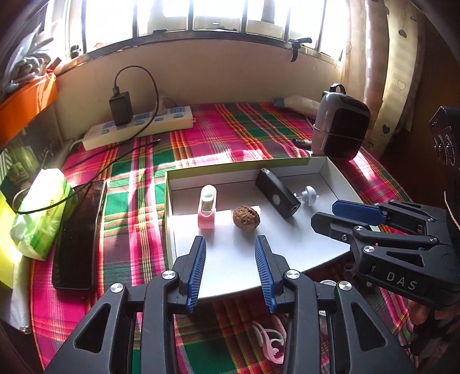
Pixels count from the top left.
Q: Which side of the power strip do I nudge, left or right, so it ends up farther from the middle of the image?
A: right
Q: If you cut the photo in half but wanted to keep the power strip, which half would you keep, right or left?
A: left
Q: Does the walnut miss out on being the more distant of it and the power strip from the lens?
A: yes
